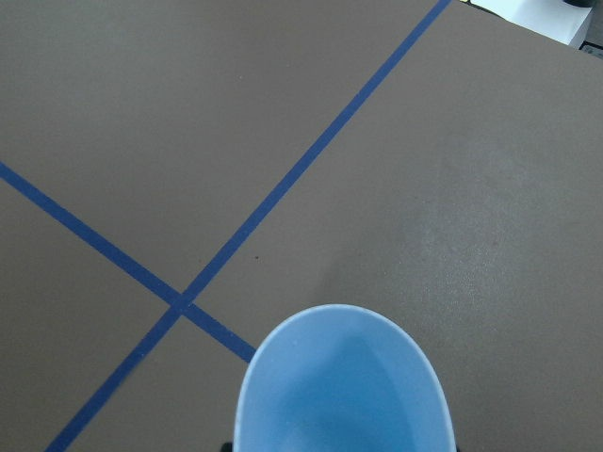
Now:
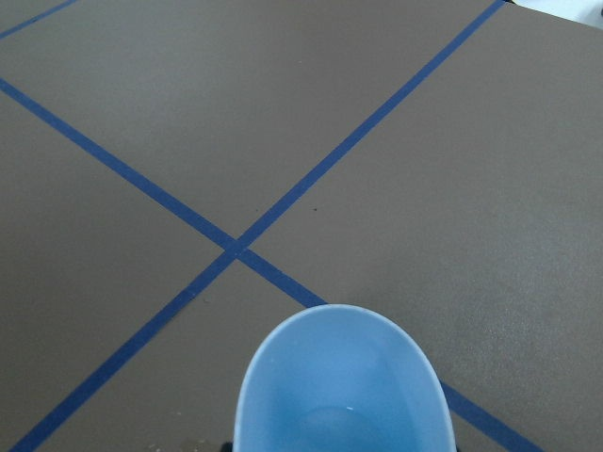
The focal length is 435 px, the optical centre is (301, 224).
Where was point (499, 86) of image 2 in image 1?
[439, 107]
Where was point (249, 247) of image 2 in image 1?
[193, 301]
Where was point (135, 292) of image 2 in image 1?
[86, 355]
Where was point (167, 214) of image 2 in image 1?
[111, 267]
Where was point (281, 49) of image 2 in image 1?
[221, 60]
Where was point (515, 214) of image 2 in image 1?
[443, 256]
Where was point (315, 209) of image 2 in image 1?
[256, 257]
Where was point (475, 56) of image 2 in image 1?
[418, 70]
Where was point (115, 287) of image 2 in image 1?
[66, 351]
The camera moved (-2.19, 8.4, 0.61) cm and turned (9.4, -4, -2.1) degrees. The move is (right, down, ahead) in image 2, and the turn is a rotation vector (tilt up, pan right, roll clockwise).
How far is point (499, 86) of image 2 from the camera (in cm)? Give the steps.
Match in image 1: (439, 107)
Lens distortion: small
Without the rotation = (439, 107) rotated by (-9.4, 4, 2.1) degrees = (472, 185)
Shift in y = 185 − 86 = 99 px
Pixels from centre = 185 − 224 = -39 px
Depth = (focal length × move down − pixels from centre × move ahead) / shift = (435 × 8.4 − (-39) × 0.61) / 99 = (3654 − (-23.79)) / 99 = 3677.79 / 99 = 37.1 cm
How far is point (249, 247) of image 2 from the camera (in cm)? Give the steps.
Match in image 1: (193, 301)
Lens distortion: small
Without the rotation = (193, 301) rotated by (-9.4, 4, 2.1) degrees = (217, 372)
Shift in y = 372 − 247 = 125 px
Pixels from centre = 372 − 224 = 148 px
Depth = (focal length × move down − pixels from centre × move ahead) / shift = (435 × 8.4 − 148 × 0.61) / 125 = (3654 − 90.28) / 125 = 3563.72 / 125 = 28.5 cm
